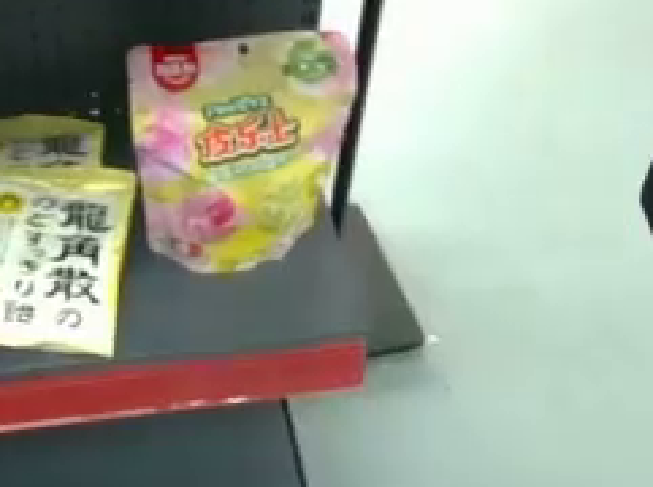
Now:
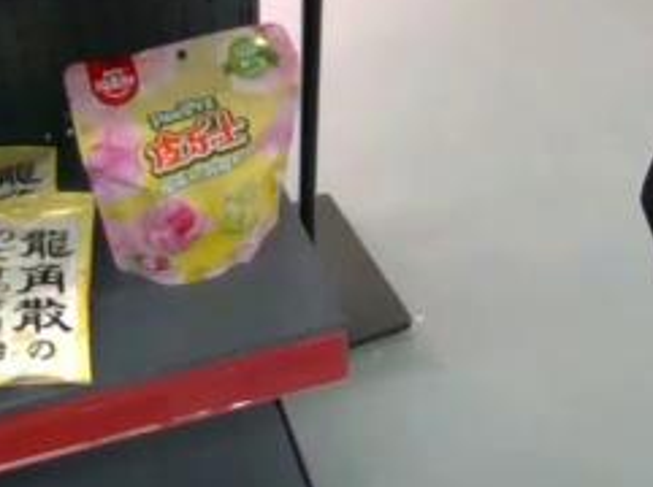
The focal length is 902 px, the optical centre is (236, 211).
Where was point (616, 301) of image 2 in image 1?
[631, 350]
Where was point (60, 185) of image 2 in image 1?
[105, 161]
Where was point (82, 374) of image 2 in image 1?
[104, 347]
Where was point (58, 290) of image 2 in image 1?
[91, 263]
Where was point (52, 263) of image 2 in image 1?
[89, 236]
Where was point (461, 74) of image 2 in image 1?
[505, 104]
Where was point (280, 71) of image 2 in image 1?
[337, 79]
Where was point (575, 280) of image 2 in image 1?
[593, 323]
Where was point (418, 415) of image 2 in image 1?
[420, 435]
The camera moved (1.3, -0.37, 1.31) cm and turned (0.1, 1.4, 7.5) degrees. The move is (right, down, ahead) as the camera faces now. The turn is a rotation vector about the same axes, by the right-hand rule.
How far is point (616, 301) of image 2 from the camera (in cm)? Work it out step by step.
Match in image 1: (631, 350)
Lens distortion: small
With the camera's turn undone = (631, 350) rotated by (-0.1, -1.4, -7.5) degrees = (620, 299)
Parallax in x = 620 - 616 = 4 px, too small to triangulate
Depth ≈ 147.6 cm
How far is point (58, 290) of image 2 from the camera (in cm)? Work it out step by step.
Match in image 1: (91, 263)
Lens distortion: small
With the camera's turn undone = (91, 263) rotated by (-0.1, -1.4, -7.5) degrees = (77, 285)
Parallax in x = 77 - 58 = 19 px
Pixels from centre = 77 - 236 = -159 px
Depth = (focal length × move right - pixels from centre × move ahead) / parallax = (902 × 1.3 - (-159) × 1.31) / 19 = (1172.6 - (-208.29)) / 19 = 1380.89 / 19 = 72.7 cm
